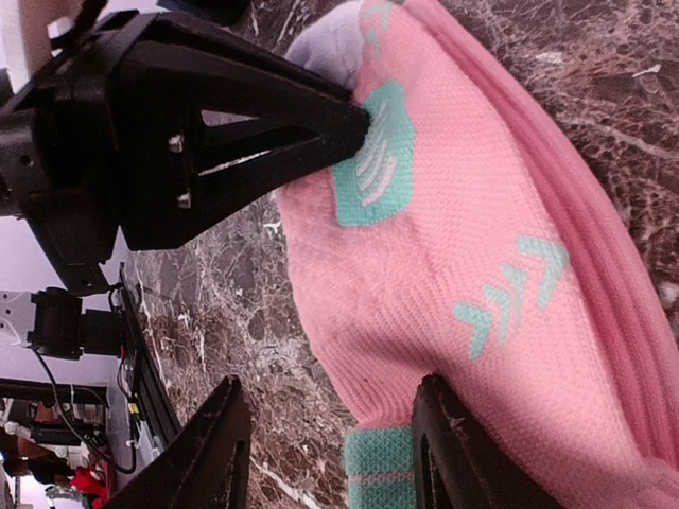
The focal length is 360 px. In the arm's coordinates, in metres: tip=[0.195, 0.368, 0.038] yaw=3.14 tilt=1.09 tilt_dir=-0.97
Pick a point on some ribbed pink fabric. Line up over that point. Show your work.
Ribbed pink fabric: at (576, 395)
Spot straight below the gripper: (387, 377)
Error right in the picture ≈ 0.050 m
Error up in the picture ≈ -0.001 m
Picture right, in the arm's axes = (cos(yaw), sin(yaw)) = (cos(3.14), sin(3.14)) = (-1.000, 0.002)
Picture up, in the arm's axes = (-sin(yaw), cos(yaw)) = (-0.002, -1.000)
Move = error right × picture right + error up × picture up = 0.050 × (-1.000, 0.002) + (-0.001) × (-0.002, -1.000) = (-0.050, 0.001) m
New position = tip + move = (0.195, 0.368) + (-0.050, 0.001) = (0.145, 0.369) m
Length of the move = √((-0.050)² + 0.001²) = 0.050 m
Lined up already (within 0.02 m)? 0.050 ≥ 0.02, so no
